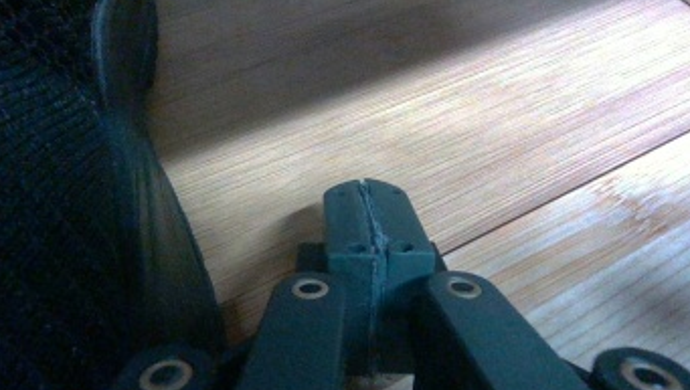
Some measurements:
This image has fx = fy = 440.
**Estimate the camera's range to the point at (521, 17).**
164 mm.

**Compute the depth of the point at (490, 320) in camera coordinates.**
64 mm.

**Estimate depth: the point at (199, 304).**
87 mm.

**I'd like to know which is nearer the camera: the point at (375, 263) or the point at (316, 114).**
The point at (375, 263).

**Say the depth of the point at (377, 146).**
132 mm.

**How far from the point at (490, 320) is the point at (662, 51)?**
144 mm.

